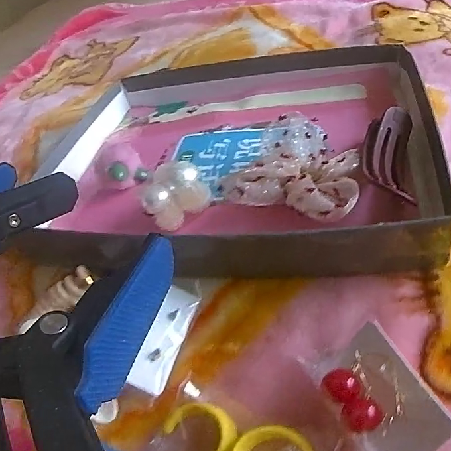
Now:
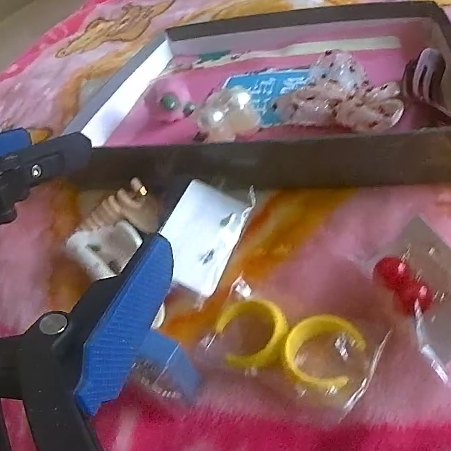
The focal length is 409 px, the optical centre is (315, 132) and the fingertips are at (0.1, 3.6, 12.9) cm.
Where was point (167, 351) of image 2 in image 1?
out of view
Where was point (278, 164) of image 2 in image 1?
[226, 255]
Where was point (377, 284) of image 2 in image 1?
[325, 396]
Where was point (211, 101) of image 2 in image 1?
[158, 177]
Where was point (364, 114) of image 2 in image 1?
[315, 200]
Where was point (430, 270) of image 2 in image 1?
[380, 387]
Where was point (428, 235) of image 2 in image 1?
[381, 346]
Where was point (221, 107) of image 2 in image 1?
[167, 185]
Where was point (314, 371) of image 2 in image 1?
out of view
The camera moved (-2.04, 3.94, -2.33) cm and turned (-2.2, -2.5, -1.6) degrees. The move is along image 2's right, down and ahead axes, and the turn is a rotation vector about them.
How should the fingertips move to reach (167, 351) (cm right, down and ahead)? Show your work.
Match in image 1: out of view, so can't triangulate
Estimated depth ~ 14.1 cm
Right of the camera ~ -6.0 cm
Down from the camera ~ 8.9 cm
From the fingertips = (right, down, depth) - fingertips = (-6.0, 8.9, 14.1) - (0.1, 3.6, 12.9) = (-6.1, 5.3, 1.2) cm
Between the fingers? no
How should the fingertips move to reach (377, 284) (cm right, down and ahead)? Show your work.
Match in image 1: (325, 396)
Lens distortion: too large to triangulate
Estimated depth ~ 18.1 cm
Right of the camera ~ 2.9 cm
Down from the camera ~ 7.1 cm
From the fingertips = (right, down, depth) - fingertips = (2.9, 7.1, 18.1) - (0.1, 3.6, 12.9) = (2.8, 3.5, 5.2) cm
Between the fingers? no
